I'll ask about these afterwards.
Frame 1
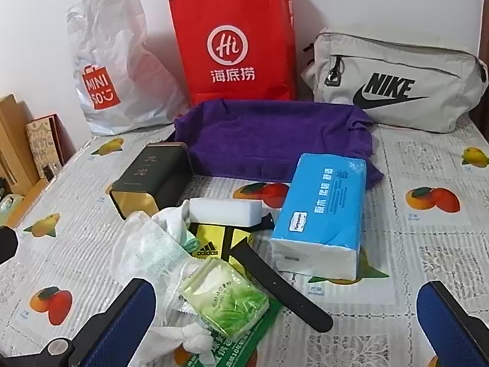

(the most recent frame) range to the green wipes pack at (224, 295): 27.9 cm
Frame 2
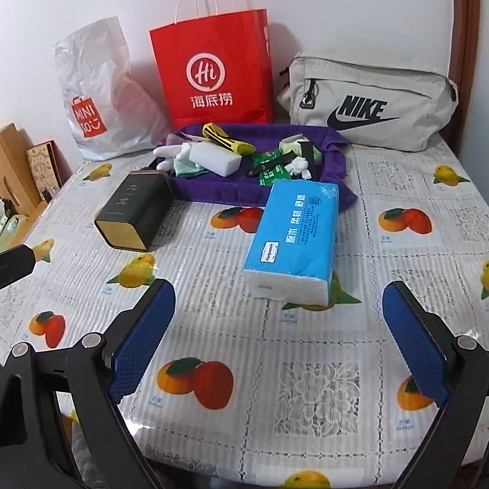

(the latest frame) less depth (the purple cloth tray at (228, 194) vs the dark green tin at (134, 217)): the dark green tin
